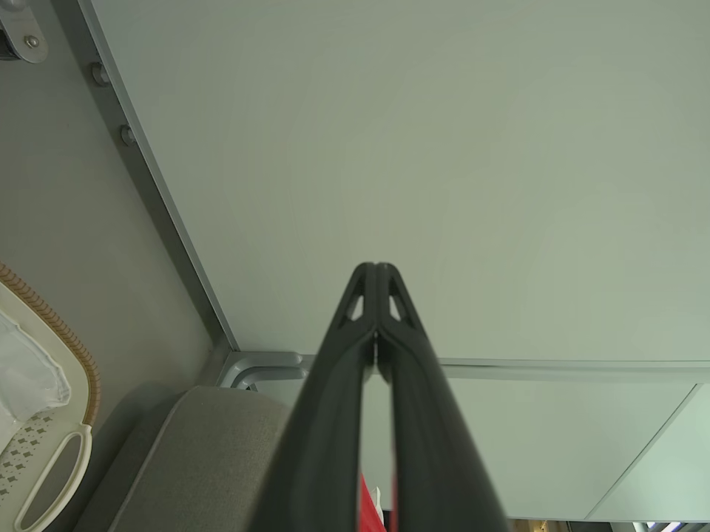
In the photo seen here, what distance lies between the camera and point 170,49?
49.8 cm

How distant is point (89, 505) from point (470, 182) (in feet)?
2.558

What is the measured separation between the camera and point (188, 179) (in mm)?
622

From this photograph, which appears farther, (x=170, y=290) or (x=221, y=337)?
(x=221, y=337)

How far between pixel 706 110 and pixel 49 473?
930 millimetres

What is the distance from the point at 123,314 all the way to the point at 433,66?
64.6 cm

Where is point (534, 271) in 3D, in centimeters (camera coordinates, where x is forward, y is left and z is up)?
(64.6, -32.8, -1.0)

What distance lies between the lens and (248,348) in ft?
2.913

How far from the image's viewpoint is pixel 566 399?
834mm

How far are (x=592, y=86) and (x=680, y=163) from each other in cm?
18.6

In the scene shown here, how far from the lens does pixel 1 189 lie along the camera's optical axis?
1.455 ft

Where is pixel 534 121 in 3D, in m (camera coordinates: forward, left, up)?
(0.490, -0.253, 0.204)

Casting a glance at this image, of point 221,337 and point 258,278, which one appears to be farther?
point 221,337

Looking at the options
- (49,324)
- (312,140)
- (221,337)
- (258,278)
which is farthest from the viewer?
(221,337)

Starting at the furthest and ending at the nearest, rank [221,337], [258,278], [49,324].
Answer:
[221,337] → [258,278] → [49,324]

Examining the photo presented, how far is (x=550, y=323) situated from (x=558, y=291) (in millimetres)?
88

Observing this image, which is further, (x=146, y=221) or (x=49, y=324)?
(x=146, y=221)

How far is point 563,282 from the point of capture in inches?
25.63

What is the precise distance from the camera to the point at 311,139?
554 millimetres

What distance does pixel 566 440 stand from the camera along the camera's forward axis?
0.939 meters

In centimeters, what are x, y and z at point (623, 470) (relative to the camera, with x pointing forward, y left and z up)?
(98.5, -76.1, -58.2)

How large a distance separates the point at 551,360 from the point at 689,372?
0.883 ft

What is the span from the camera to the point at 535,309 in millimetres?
703
